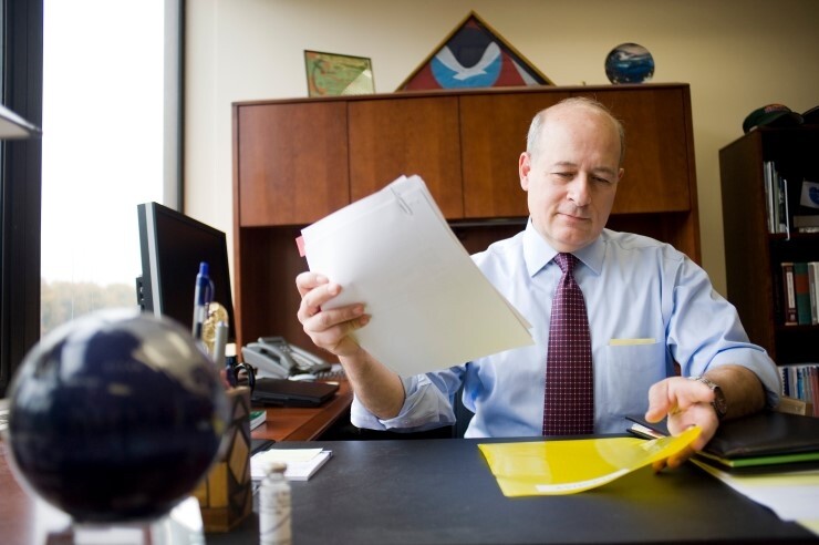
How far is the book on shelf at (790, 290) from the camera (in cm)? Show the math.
Opposite edges: (787, 262), (791, 325)
Actual size across the line of sight ~ 26.9 cm
Apparent size = sqrt((791 - 787)**2 + (325 - 262)**2) = 63 px
Focal length ~ 580 px
Distance from the camera = focal length * actual size / apparent size = 580 * 26.9 / 63 = 247.7 cm
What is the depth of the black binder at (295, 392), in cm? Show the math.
Opposite edges: (252, 391), (335, 394)
Actual size across the line of sight ~ 23.1 cm
Apparent size = sqrt((335 - 252)**2 + (394 - 391)**2) = 83 px
Distance from the camera = focal length * actual size / apparent size = 580 * 23.1 / 83 = 161.4 cm
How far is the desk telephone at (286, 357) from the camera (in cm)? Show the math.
Opposite edges: (244, 360), (325, 360)
Actual size across the line of sight ~ 31.0 cm
Apparent size = 325 - 244 = 81 px
Distance from the camera = focal length * actual size / apparent size = 580 * 31.0 / 81 = 222.0 cm
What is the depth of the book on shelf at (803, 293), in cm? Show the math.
Opposite edges: (800, 262), (804, 324)
Actual size across the line of sight ~ 26.6 cm
Apparent size = sqrt((804 - 800)**2 + (324 - 262)**2) = 62 px
Distance from the camera = focal length * actual size / apparent size = 580 * 26.6 / 62 = 248.8 cm
